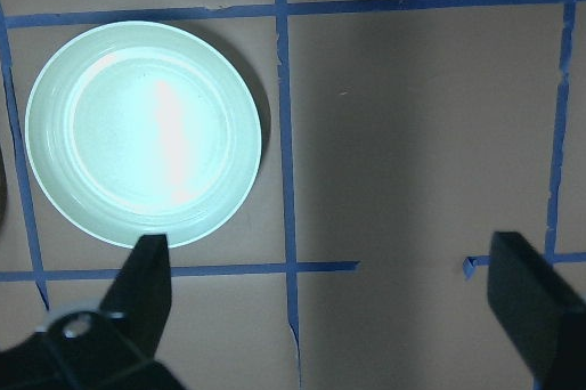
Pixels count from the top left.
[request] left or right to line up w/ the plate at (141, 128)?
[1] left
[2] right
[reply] 1
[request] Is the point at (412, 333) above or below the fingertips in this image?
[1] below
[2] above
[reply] 1
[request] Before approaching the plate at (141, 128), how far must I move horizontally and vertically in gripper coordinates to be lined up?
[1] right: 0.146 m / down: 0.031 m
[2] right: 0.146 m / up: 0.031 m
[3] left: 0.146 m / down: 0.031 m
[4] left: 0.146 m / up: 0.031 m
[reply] 3
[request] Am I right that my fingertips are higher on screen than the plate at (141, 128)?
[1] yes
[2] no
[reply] 2
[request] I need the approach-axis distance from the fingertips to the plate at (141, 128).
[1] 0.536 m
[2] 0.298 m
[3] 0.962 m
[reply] 2
